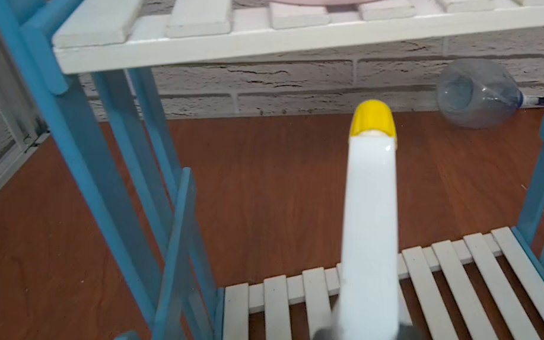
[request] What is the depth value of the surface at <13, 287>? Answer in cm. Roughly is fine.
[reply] 45
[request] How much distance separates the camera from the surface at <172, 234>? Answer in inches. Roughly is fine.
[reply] 10
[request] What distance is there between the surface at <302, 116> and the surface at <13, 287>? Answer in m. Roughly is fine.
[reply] 0.34
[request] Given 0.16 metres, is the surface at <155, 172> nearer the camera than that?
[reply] No.
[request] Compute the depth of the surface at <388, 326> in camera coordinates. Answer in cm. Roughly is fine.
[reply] 9
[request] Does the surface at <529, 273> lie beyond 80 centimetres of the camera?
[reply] No.
